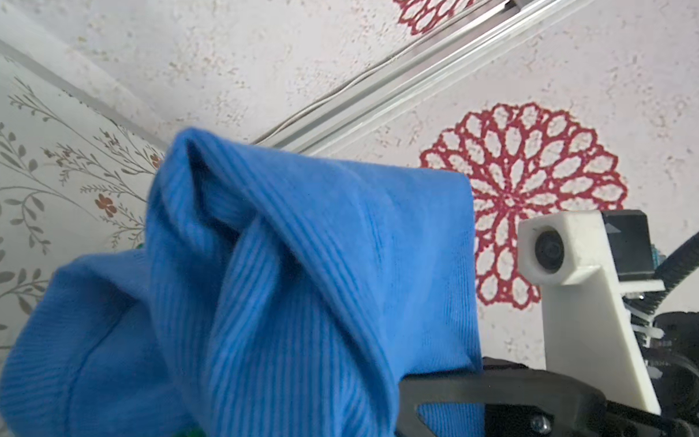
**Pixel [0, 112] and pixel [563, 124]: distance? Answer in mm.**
500 millimetres

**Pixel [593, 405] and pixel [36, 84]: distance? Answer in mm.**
313 millimetres

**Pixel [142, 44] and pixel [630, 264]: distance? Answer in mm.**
336 millimetres

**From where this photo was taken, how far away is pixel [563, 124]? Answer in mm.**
464 millimetres

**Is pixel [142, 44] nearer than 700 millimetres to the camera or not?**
yes

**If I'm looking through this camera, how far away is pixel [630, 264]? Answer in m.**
0.174 metres

